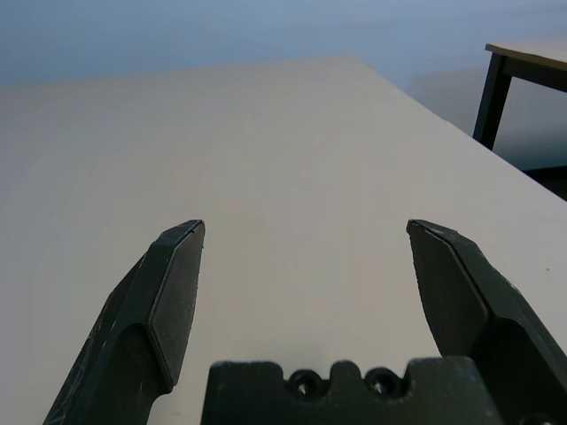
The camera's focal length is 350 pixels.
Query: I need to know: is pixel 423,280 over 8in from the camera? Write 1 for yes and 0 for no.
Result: 0
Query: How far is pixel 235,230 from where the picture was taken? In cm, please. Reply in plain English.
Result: The z-distance from the camera to pixel 235,230 is 32.9cm.
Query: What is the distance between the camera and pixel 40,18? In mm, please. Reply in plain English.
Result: Measured from the camera, pixel 40,18 is 788mm away.
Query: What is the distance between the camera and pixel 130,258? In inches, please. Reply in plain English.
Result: Seen from the camera, pixel 130,258 lies at a depth of 12.0in.
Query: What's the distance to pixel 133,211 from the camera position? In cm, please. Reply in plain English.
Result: Pixel 133,211 sits 37.4cm from the camera.
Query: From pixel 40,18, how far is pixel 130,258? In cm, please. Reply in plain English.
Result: Measured in 3D, the distance from pixel 40,18 to pixel 130,258 is 79.7cm.
